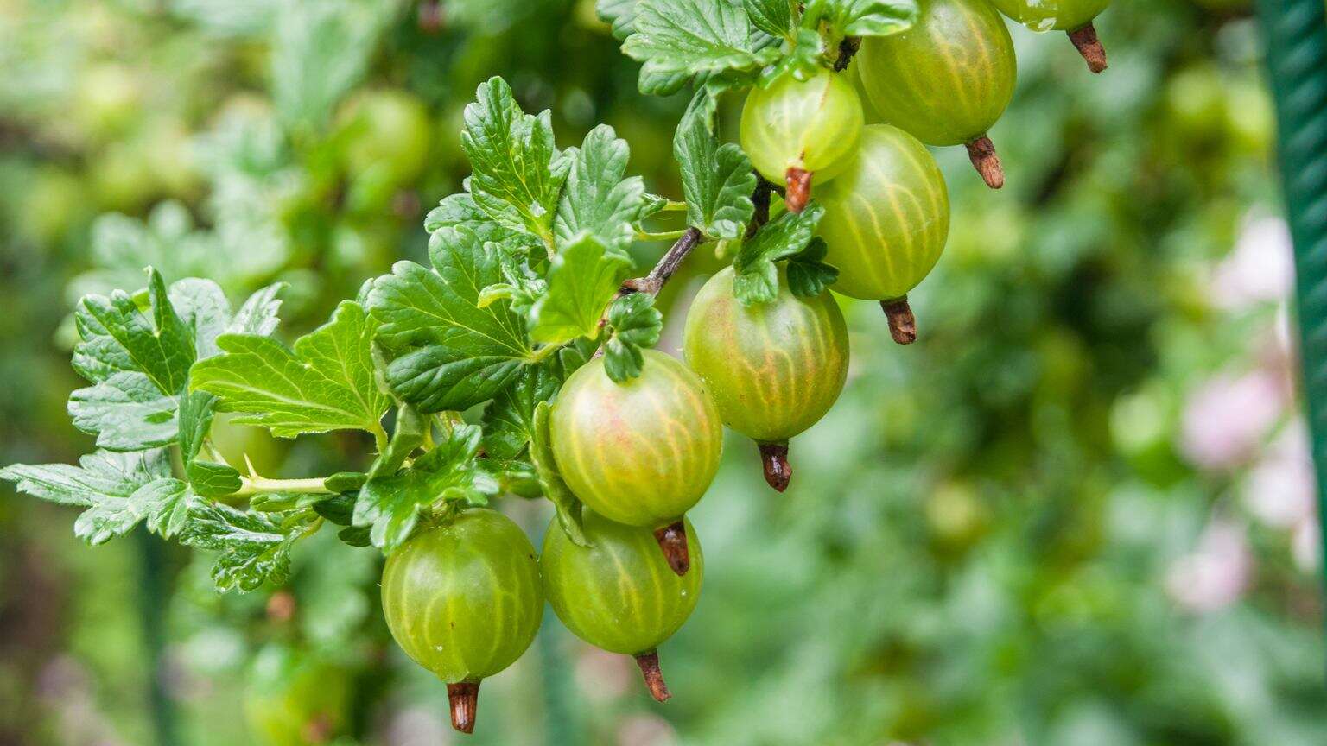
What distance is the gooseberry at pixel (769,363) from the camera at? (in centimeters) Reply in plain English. The range from the camera to the gooseberry at pixel (769,363) is 20.9 centimeters.
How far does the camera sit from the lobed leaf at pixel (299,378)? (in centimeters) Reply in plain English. The camera's distance to the lobed leaf at pixel (299,378) comes out to 20.7 centimeters.
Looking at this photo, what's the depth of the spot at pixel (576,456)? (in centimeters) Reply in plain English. In camera coordinates, the spot at pixel (576,456) has a depth of 19.8 centimeters.
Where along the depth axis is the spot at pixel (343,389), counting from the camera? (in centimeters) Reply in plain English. The z-distance from the camera to the spot at pixel (343,389) is 20.9 centimeters.
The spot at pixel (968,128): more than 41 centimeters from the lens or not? no
